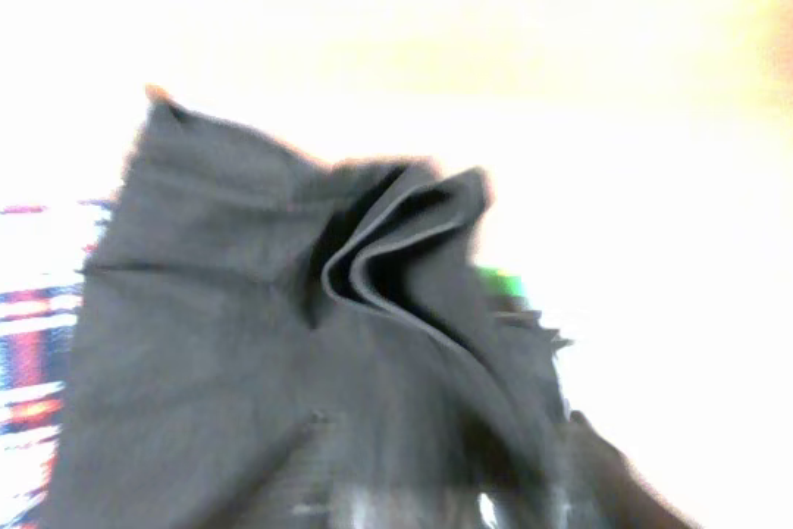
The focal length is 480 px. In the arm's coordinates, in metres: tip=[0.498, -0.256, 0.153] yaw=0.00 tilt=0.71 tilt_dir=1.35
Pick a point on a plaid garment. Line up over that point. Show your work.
Plaid garment: at (24, 338)
Where the gripper would land: (392, 399)
Gap right in the picture ≈ -0.179 m
Gap up in the picture ≈ 0.027 m
Picture right, in the arm's axes = (cos(yaw), sin(yaw)) = (cos(0.00), sin(0.00)) = (1.000, 0.000)
Picture up, in the arm's axes = (-sin(yaw), cos(yaw)) = (0.000, 1.000)
Move = gap right × picture right + gap up × picture up = -0.179 × (1.000, 0.000) + 0.027 × (0.000, 1.000) = (-0.179, 0.027) m
New position = tip + move = (0.498, -0.256) + (-0.179, 0.027) = (0.319, -0.229) m
Length of the move = √((-0.179)² + 0.027²) = 0.181 m
Lined up to begin with (within 0.02 m)? 0.181 ≥ 0.02, so no
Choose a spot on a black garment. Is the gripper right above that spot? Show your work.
Black garment: at (247, 338)
Where the gripper would land: (392, 399)
Gap right in the picture ≈ -0.077 m
Gap up in the picture ≈ 0.030 m
Picture right, in the arm's axes = (cos(yaw), sin(yaw)) = (cos(0.00), sin(0.00)) = (1.000, 0.000)
Picture up, in the arm's axes = (-sin(yaw), cos(yaw)) = (0.000, 1.000)
Move = gap right × picture right + gap up × picture up = -0.077 × (1.000, 0.000) + 0.030 × (0.000, 1.000) = (-0.077, 0.030) m
New position = tip + move = (0.498, -0.256) + (-0.077, 0.030) = (0.421, -0.226) m
Length of the move = √((-0.077)² + 0.030²) = 0.083 m
Lined up (within 0.02 m)? 0.083 ≥ 0.02, so no
